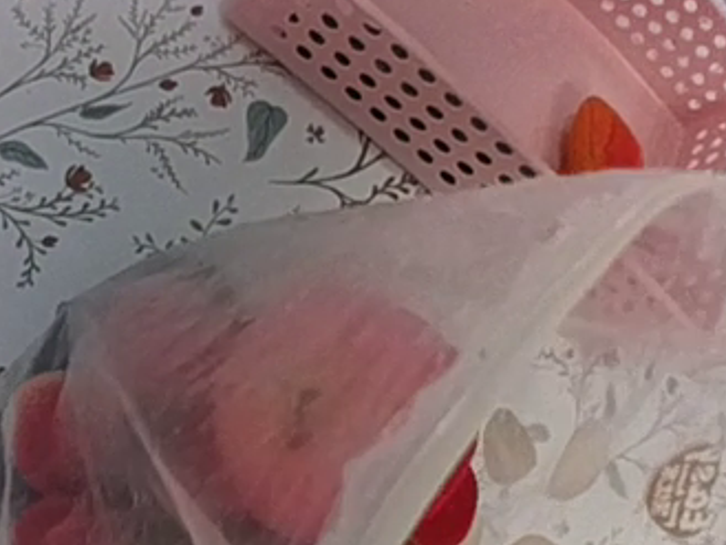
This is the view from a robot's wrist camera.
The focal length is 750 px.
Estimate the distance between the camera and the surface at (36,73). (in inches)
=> 11.9
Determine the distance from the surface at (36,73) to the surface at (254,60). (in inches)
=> 4.1
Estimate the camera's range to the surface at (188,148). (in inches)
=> 12.8
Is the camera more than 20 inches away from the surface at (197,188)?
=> no
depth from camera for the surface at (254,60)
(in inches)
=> 13.8
